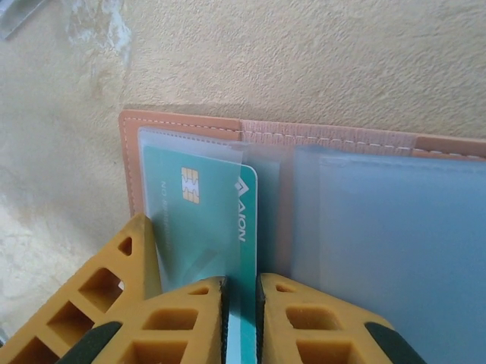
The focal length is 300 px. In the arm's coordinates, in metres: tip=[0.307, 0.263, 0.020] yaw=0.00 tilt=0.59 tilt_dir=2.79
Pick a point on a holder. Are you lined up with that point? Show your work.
Holder: at (182, 125)
Spot straight below the gripper: (243, 288)
Gap right in the image: about -0.030 m
Gap up in the image: about 0.048 m
Image right, in the arm's axes = (cos(yaw), sin(yaw)) = (cos(0.00), sin(0.00)) = (1.000, 0.000)
Image up, in the arm's axes = (-sin(yaw), cos(yaw)) = (0.000, 1.000)
Move = gap right * image right + gap up * image up = -0.030 * (1.000, 0.000) + 0.048 * (0.000, 1.000) = (-0.030, 0.048) m
Target = tip + move = (0.307, 0.263) + (-0.030, 0.048) = (0.277, 0.311) m
Distance to move = sqrt((-0.030)^2 + 0.048^2) = 0.057 m
Lined up (within 0.02 m)? 0.057 >= 0.02, so no
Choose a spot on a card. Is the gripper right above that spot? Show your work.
Card: at (205, 212)
Spot straight below the gripper: (243, 288)
Gap right in the image: about -0.014 m
Gap up in the image: about 0.022 m
Image right, in the arm's axes = (cos(yaw), sin(yaw)) = (cos(0.00), sin(0.00)) = (1.000, 0.000)
Image up, in the arm's axes = (-sin(yaw), cos(yaw)) = (0.000, 1.000)
Move = gap right * image right + gap up * image up = -0.014 * (1.000, 0.000) + 0.022 * (0.000, 1.000) = (-0.014, 0.022) m
Target = tip + move = (0.307, 0.263) + (-0.014, 0.022) = (0.293, 0.285) m
Distance to move = sqrt((-0.014)^2 + 0.022^2) = 0.026 m
Lined up (within 0.02 m)? 0.026 >= 0.02, so no
